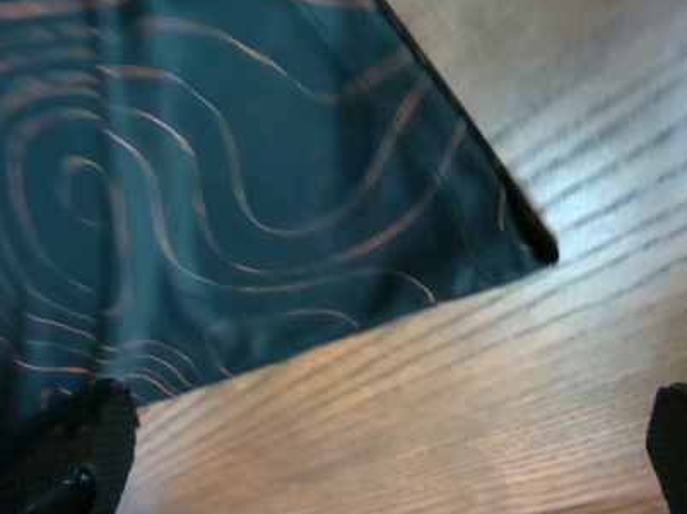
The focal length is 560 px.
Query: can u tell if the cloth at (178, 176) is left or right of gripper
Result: Left.
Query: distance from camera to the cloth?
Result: 18.4 cm.
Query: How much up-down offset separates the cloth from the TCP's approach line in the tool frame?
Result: 0.4 cm up.
